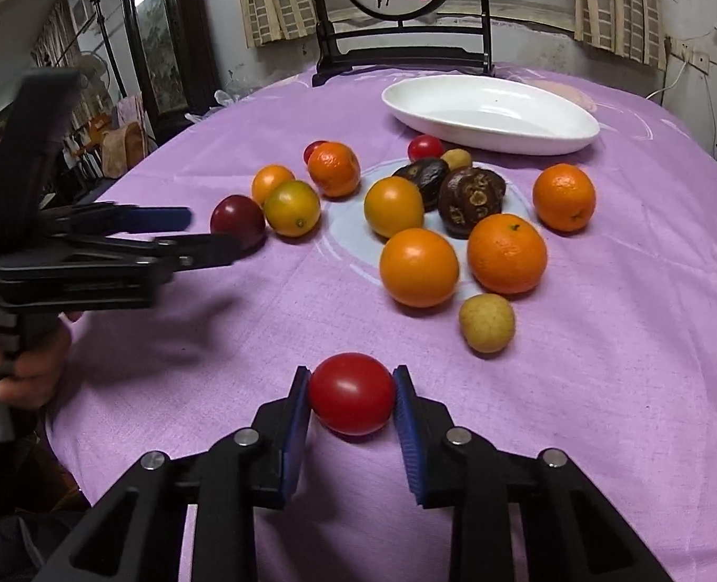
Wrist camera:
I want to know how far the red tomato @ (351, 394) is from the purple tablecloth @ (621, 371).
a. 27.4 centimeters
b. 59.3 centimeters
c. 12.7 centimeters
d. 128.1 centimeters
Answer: c
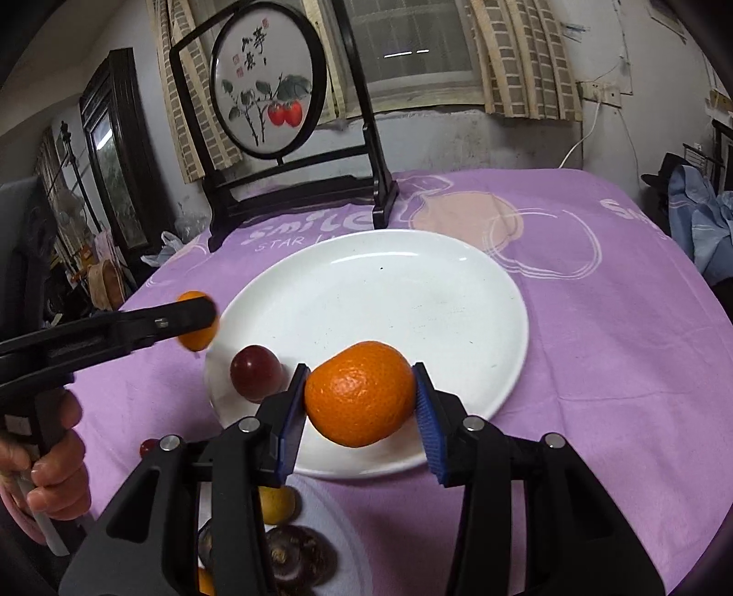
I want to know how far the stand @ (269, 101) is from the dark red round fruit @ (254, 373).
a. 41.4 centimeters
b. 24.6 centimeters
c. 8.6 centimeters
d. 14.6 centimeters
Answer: a
